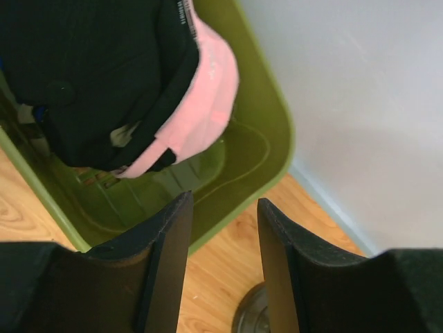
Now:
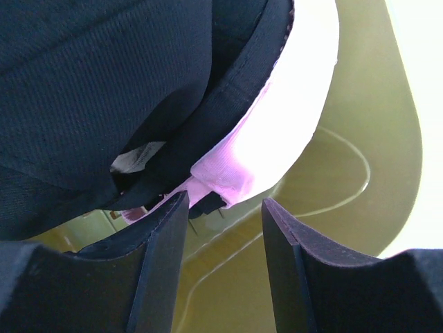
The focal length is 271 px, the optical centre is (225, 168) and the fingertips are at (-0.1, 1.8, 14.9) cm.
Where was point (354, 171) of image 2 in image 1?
[262, 148]
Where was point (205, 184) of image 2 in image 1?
[163, 143]
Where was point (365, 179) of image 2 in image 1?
[267, 151]
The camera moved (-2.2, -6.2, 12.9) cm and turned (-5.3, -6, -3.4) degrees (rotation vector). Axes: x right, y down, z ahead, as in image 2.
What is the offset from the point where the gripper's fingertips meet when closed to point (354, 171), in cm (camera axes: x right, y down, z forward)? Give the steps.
Match in image 1: (262, 148)
Lens distortion: small
Corrected for the turn = (262, 148) rotated by (5.3, 6, 3.4) degrees = (294, 125)
Disparity in x = 294 - 354 = -60 px
Pixels from centre = 294 - 225 = 69 px
Depth = (focal length * move right - pixels from centre * move ahead) / disparity = (271 * (-2.2) - 69 * 12.9) / (-60) = (-596.2 - 890.1) / (-60) = -1486.3 / (-60) = 24.8 cm
Right of the camera = (x - centre x) * depth / focal length = (354 - 225) * 24.8 / 271 = 11.8 cm
Down from the camera = (y - centre y) * depth / focal length = (171 - 168) * 24.8 / 271 = 0.3 cm
Offset = (right, down, depth) - fingertips = (11.8, 0.3, 24.8) - (-0.1, 1.8, 14.9) = (11.9, -1.5, 9.9) cm
If I closed now, would that point be between the fingertips? no
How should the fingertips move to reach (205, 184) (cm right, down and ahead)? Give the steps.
Match in image 1: (163, 143)
Lens distortion: small
Corrected for the turn = (163, 143) rotated by (5.3, 6, 3.4) degrees = (194, 115)
Disparity in y = 115 - 184 = -69 px
Pixels from centre = 115 - 168 = -53 px
Depth = (focal length * move down - pixels from centre * move ahead) / disparity = (271 * (-6.2) - (-53) * 12.9) / (-69) = (-1680.2 - (-683.7)) / (-69) = -996.5 / (-69) = 14.4 cm
Right of the camera = (x - centre x) * depth / focal length = (205 - 225) * 14.4 / 271 = -1.1 cm
Down from the camera = (y - centre y) * depth / focal length = (184 - 168) * 14.4 / 271 = 0.9 cm
Offset = (right, down, depth) - fingertips = (-1.1, 0.9, 14.4) - (-0.1, 1.8, 14.9) = (-1.0, -0.9, -0.5) cm
If I closed now, would that point be between the fingertips? maybe
